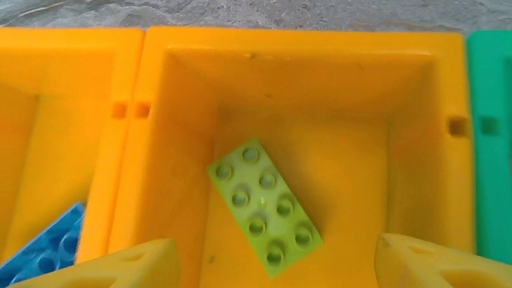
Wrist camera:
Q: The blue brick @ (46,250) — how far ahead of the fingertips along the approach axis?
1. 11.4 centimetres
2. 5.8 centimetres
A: 2.
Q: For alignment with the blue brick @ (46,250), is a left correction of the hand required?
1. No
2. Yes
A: 2.
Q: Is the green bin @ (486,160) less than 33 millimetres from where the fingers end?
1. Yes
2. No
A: 2.
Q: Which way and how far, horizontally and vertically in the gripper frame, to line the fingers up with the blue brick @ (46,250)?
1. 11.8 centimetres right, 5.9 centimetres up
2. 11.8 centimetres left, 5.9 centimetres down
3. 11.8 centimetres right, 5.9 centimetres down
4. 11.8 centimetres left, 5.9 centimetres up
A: 2.
